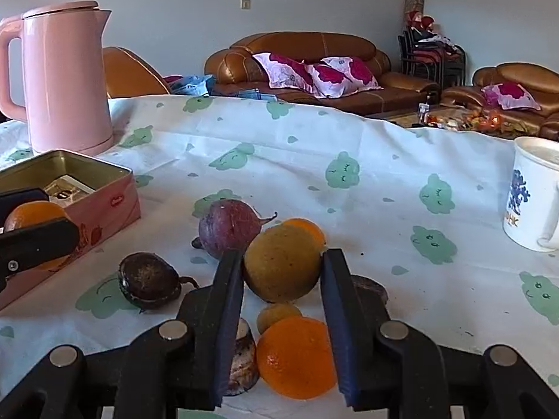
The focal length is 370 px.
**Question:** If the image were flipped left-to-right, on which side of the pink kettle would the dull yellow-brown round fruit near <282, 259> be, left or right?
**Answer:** Left

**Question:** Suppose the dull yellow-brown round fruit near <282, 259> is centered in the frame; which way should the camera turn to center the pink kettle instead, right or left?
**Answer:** Left

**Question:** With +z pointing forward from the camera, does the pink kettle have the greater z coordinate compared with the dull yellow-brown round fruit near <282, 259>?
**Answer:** Yes

